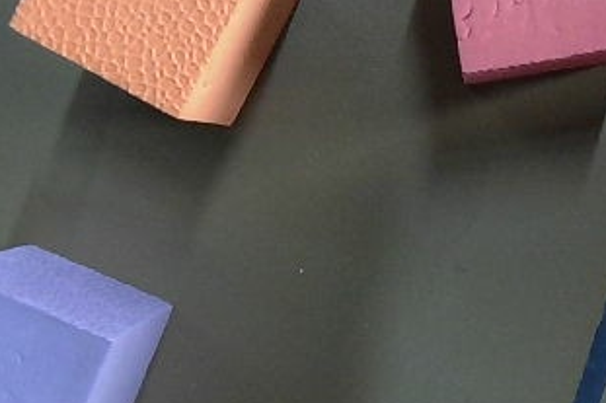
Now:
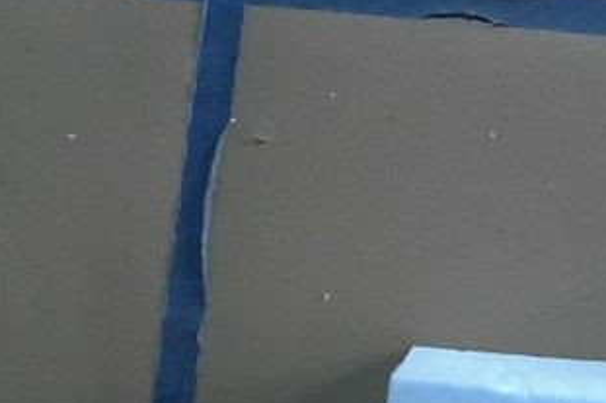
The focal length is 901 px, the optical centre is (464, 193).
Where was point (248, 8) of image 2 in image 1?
out of view
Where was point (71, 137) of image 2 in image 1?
out of view
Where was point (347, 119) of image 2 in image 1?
out of view
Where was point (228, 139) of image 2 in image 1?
out of view
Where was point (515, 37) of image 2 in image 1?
out of view
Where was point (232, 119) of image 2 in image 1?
out of view
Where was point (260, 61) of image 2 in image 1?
out of view
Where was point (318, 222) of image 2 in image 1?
out of view
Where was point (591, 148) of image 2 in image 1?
out of view
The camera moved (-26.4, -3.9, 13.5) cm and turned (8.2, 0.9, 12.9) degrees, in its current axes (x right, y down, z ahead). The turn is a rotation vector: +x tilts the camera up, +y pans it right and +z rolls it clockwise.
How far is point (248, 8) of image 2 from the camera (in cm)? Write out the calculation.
Match in image 1: out of view, so can't triangulate
Depth ≈ 21.4 cm
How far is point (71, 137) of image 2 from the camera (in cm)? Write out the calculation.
Match in image 1: out of view, so can't triangulate
Depth ≈ 21.1 cm
